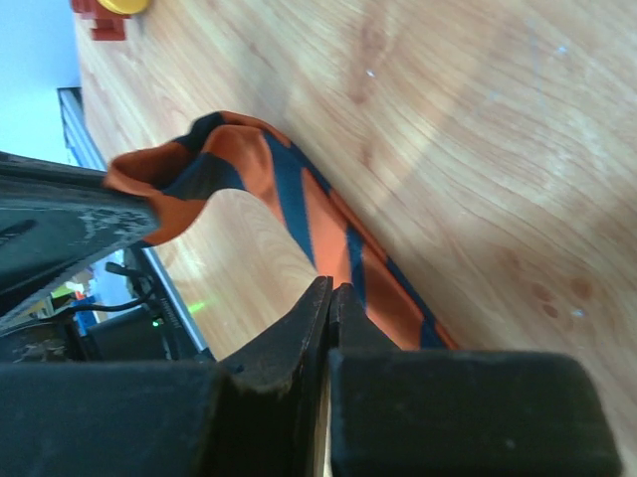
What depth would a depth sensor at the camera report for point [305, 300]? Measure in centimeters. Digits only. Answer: 12.3
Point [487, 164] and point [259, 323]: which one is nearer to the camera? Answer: point [487, 164]
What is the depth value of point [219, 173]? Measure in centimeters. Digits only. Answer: 16.9
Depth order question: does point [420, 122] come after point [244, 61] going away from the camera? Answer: no
